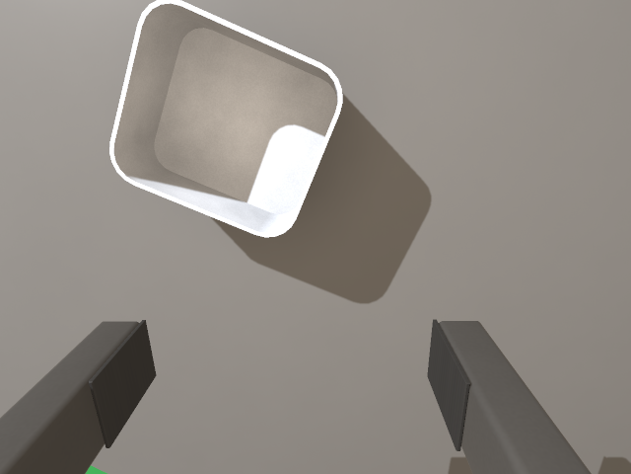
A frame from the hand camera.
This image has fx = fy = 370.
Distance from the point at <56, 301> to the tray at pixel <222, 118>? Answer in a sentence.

Taking depth into account, the tray at pixel <222, 118> and the point at <56, 301> are 169 mm apart.

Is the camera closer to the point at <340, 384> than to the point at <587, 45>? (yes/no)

no

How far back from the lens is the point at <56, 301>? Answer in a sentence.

The z-distance from the camera to the point at <56, 301> is 246 mm.

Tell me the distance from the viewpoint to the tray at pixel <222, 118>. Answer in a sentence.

From where the picture was taken, the tray at pixel <222, 118> is about 203 mm away.

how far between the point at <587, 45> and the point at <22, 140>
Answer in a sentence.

distance from the point at <587, 45> to the point at <22, 140> is roughly 314 mm

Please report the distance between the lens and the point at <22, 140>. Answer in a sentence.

The z-distance from the camera to the point at <22, 140> is 215 mm.

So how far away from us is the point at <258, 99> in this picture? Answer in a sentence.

Measured from the camera, the point at <258, 99> is 199 mm away.

